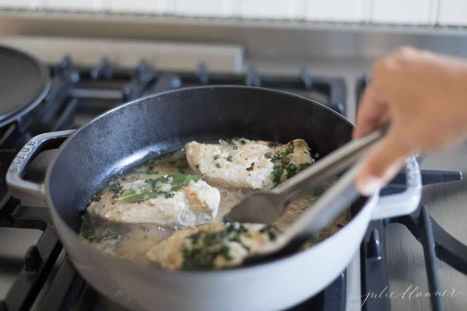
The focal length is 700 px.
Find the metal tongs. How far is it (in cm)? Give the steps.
Position in the image: (301, 188)
Opposite edges: (246, 261), (385, 132)
Span in pixels = √((385 - 246)² + (261 - 132)²) = 190 px
Actual span ≈ 15.9 cm
Depth = focal length · actual span / span in pixels = 700 · 15.9 / 190 = 58.6 cm
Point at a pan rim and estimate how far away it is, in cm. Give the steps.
Position in the image: (184, 271)
Opposite edges: (46, 194), (373, 194)
Span in pixels = 373 - 46 = 327 px
Actual span ≈ 26.4 cm
Depth = focal length · actual span / span in pixels = 700 · 26.4 / 327 = 56.5 cm
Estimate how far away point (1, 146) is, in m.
0.816
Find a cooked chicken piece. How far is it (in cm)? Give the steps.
Position in the image: (161, 204)
Opposite edges: (87, 207), (220, 201)
Span in pixels = √((220 - 87)² + (207 - 201)²) = 133 px
Actual span ≈ 13.4 cm
Depth = focal length · actual span / span in pixels = 700 · 13.4 / 133 = 70.5 cm
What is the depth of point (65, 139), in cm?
71.0
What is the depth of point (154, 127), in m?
0.817
